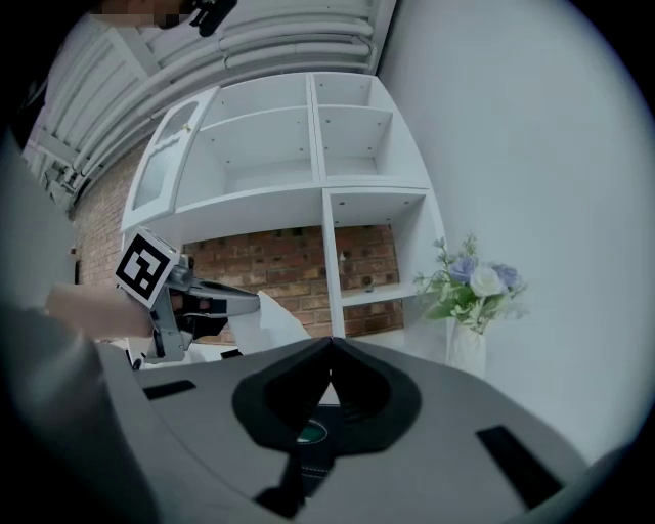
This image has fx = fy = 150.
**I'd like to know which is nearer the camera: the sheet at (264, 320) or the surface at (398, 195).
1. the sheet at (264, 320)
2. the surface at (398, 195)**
1. the sheet at (264, 320)

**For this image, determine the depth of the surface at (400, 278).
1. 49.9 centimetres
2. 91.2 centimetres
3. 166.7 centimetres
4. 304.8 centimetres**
1. 49.9 centimetres

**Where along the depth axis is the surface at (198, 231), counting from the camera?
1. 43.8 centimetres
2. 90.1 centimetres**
1. 43.8 centimetres

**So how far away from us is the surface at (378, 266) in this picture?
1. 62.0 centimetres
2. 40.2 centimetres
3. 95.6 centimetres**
1. 62.0 centimetres

